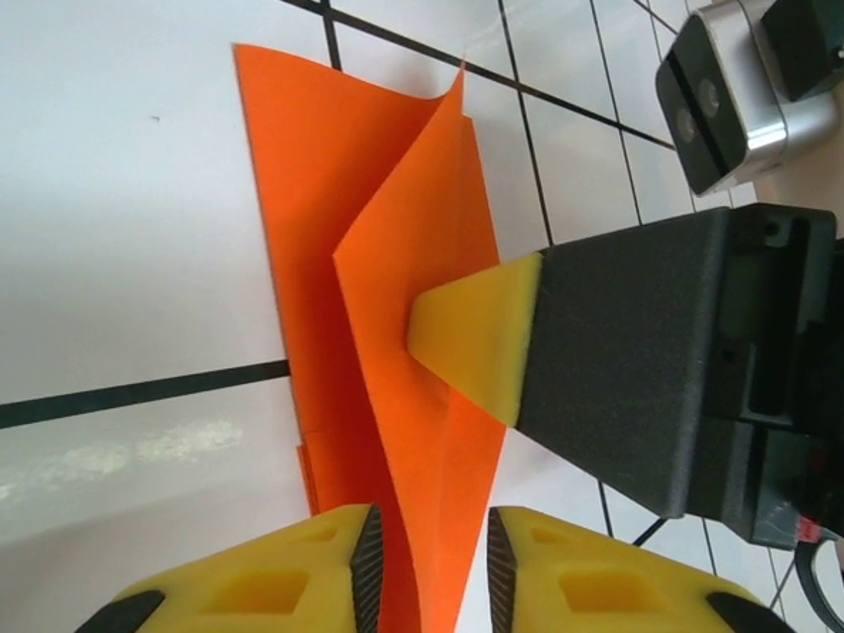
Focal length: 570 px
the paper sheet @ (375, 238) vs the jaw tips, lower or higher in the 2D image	higher
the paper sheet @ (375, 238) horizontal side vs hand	left
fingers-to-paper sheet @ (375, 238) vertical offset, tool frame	up: 3 cm
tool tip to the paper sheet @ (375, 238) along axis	7 cm
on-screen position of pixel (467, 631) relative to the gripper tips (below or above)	below
